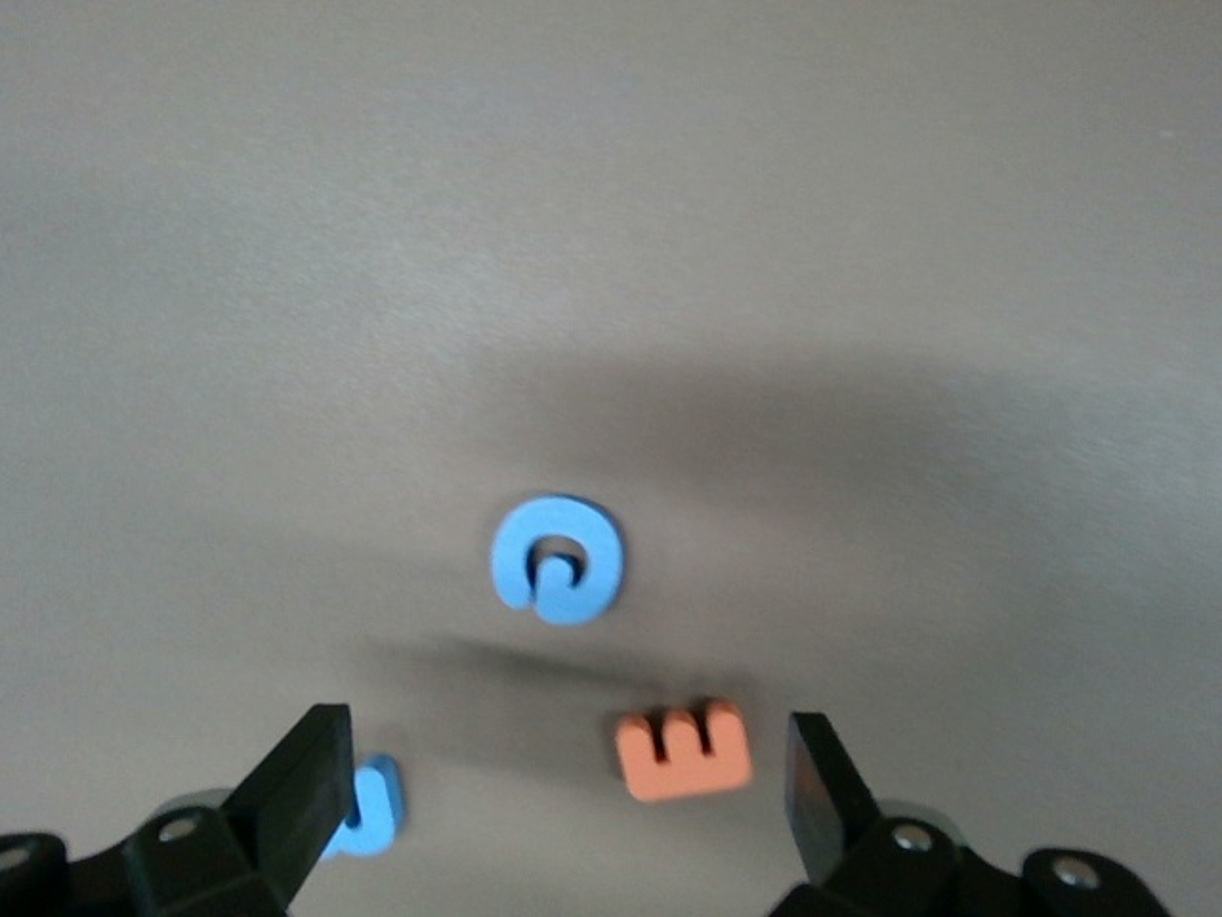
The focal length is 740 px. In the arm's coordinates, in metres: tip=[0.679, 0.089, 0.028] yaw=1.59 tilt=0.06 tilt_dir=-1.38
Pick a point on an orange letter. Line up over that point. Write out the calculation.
Orange letter: at (684, 747)
Where the gripper would land: (584, 692)
Offset right in the image ≈ 0.026 m
Offset up in the image ≈ -0.011 m
Image right, in the arm's axes = (cos(yaw), sin(yaw)) = (cos(1.59), sin(1.59)) = (-0.019, 1.000)
Image up, in the arm's axes = (-sin(yaw), cos(yaw)) = (-1.000, -0.019)
Move = offset right × image right + offset up × image up = 0.026 × (-0.019, 1.000) + (-0.011) × (-1.000, -0.019) = (0.011, 0.026) m
Goal = tip + move = (0.679, 0.089) + (0.011, 0.026) = (0.690, 0.115) m
Length of the move = √(0.011² + 0.026²) = 0.028 m
Already lined up (within 0.02 m)? 0.028 ≥ 0.02, so no
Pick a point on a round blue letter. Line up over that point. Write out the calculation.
Round blue letter: at (558, 558)
Where the gripper would land: (584, 692)
Offset right in the image ≈ -0.005 m
Offset up in the image ≈ 0.037 m
Image right, in the arm's axes = (cos(yaw), sin(yaw)) = (cos(1.59), sin(1.59)) = (-0.019, 1.000)
Image up, in the arm's axes = (-sin(yaw), cos(yaw)) = (-1.000, -0.019)
Move = offset right × image right + offset up × image up = -0.005 × (-0.019, 1.000) + 0.037 × (-1.000, -0.019) = (-0.037, -0.006) m
Goal = tip + move = (0.679, 0.089) + (-0.037, -0.006) = (0.642, 0.083) m
Length of the move = √((-0.037)² + (-0.006)²) = 0.037 m
Already lined up (within 0.02 m)? 0.037 ≥ 0.02, so no
